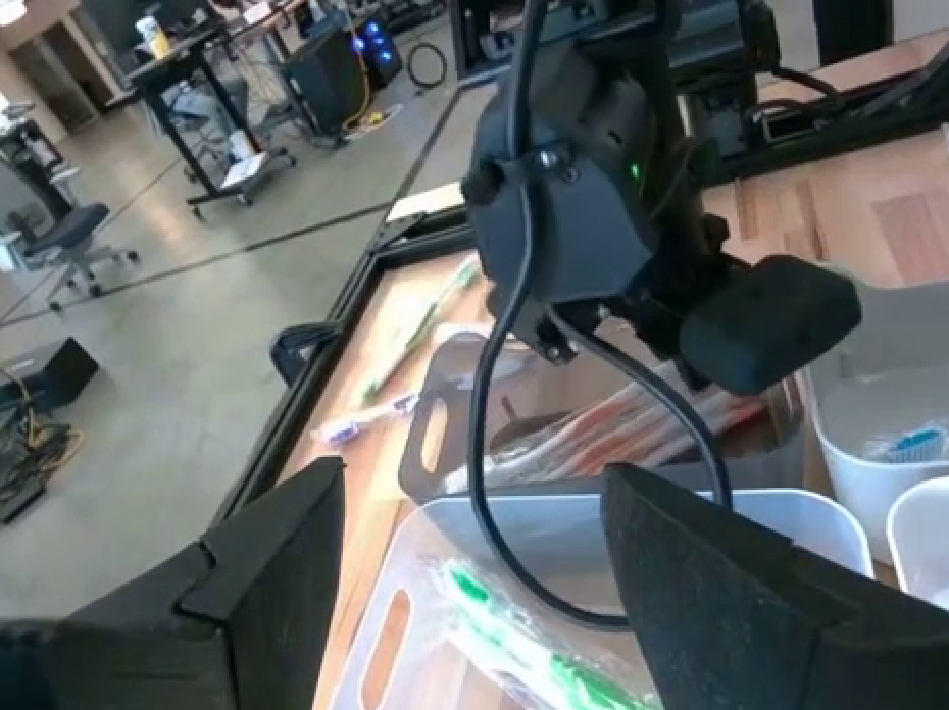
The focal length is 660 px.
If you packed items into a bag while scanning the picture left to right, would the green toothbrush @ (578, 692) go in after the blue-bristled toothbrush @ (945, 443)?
no
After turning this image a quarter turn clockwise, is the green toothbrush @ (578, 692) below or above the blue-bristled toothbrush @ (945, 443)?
above
